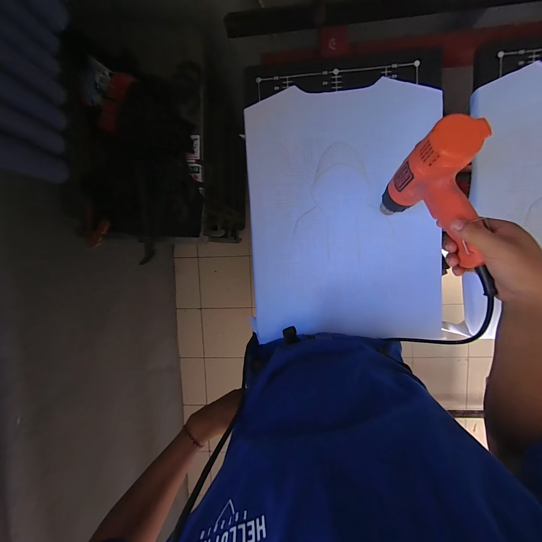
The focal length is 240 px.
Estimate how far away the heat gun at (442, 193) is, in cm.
37.2
